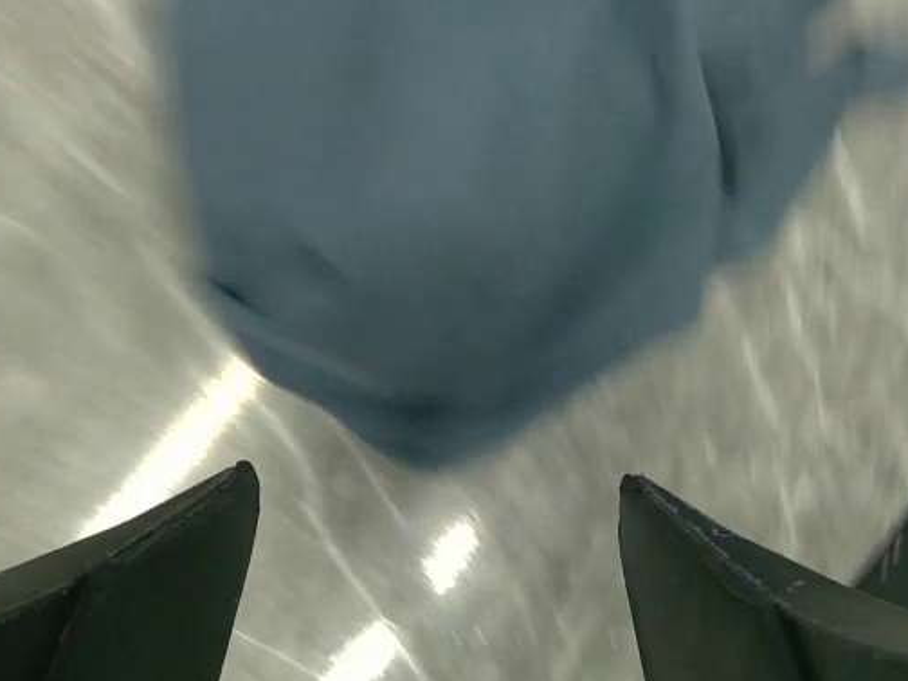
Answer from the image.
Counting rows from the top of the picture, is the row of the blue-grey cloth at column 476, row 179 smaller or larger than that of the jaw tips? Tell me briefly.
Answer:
The row number is smaller for the blue-grey cloth at column 476, row 179.
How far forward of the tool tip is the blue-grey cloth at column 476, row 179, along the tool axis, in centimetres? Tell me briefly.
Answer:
The blue-grey cloth is 18.0 cm ahead.
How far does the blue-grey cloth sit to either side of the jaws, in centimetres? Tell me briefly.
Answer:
Around 0.9 cm to the right.
